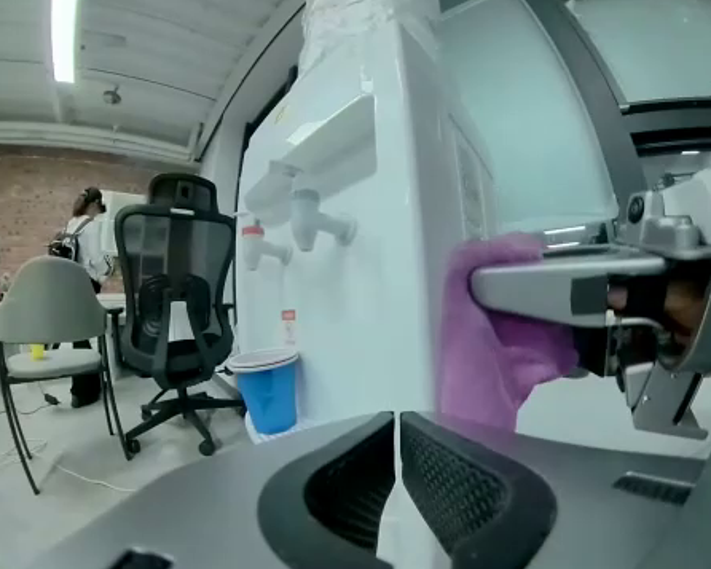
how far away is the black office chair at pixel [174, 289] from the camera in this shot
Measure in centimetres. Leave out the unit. 85.2
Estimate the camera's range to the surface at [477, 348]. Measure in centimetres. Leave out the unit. 12.7
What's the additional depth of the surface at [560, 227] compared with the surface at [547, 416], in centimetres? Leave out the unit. 24.6
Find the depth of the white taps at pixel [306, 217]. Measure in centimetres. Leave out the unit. 18.1
